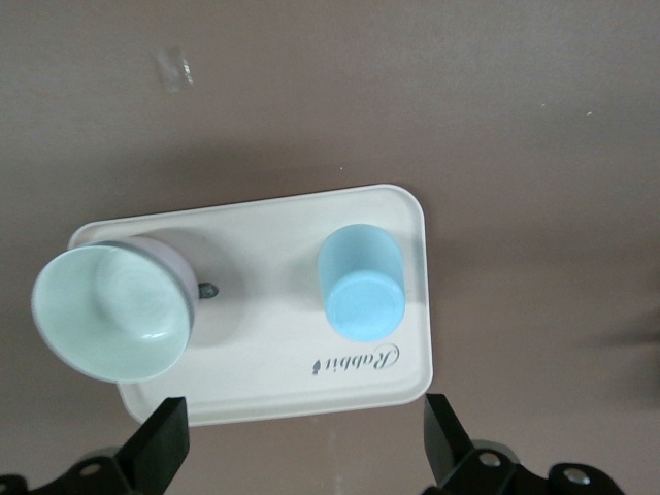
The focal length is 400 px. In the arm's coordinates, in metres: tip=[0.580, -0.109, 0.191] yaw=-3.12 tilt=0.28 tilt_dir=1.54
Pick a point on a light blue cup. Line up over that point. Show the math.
Light blue cup: pixel (361, 258)
Going straight down, the gripper lands at: (323, 249)
Offset right in the picture ≈ 0.029 m
Offset up in the picture ≈ 0.008 m (as if seen from straight overhead; perspective puts the point's pixel below the landing spot)
Picture right, in the arm's axes = (cos(yaw), sin(yaw)) = (cos(-3.12), sin(-3.12)) = (-1.000, -0.022)
Picture up, in the arm's axes = (-sin(yaw), cos(yaw)) = (0.022, -1.000)
Move = offset right · picture right + offset up · picture up = 0.029 · (-1.000, -0.022) + 0.008 · (0.022, -1.000) = (-0.029, -0.009) m
Target = tip + move = (0.580, -0.109) + (-0.029, -0.009) = (0.551, -0.118) m
Length of the move = √((-0.029)² + (-0.009)²) = 0.030 m
Lined up before the move (within 0.02 m)? 0.030 ≥ 0.02, so no
